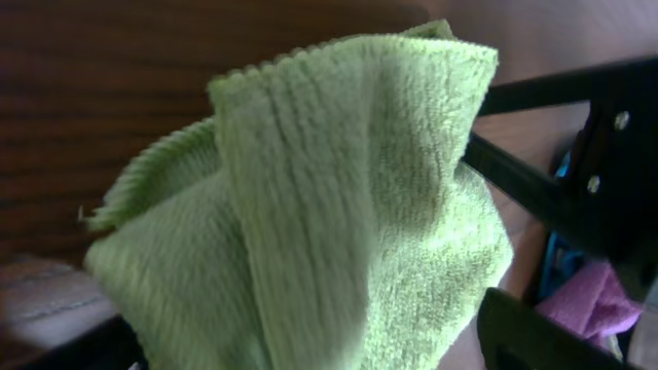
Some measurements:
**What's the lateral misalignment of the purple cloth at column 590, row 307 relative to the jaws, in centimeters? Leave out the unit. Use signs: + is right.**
21.9

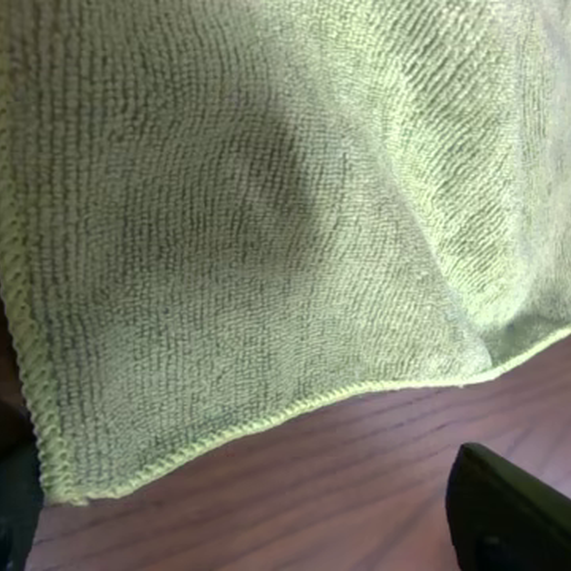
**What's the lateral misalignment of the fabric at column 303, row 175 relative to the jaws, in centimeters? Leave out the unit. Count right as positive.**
1.6

